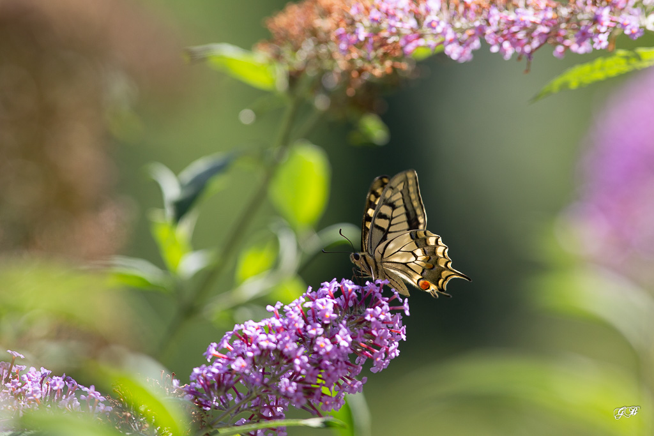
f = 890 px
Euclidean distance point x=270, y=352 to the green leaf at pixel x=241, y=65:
15.2 centimeters.
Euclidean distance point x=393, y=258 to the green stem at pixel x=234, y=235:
7.2 centimeters.
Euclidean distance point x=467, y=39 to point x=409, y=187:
7.0 centimeters.
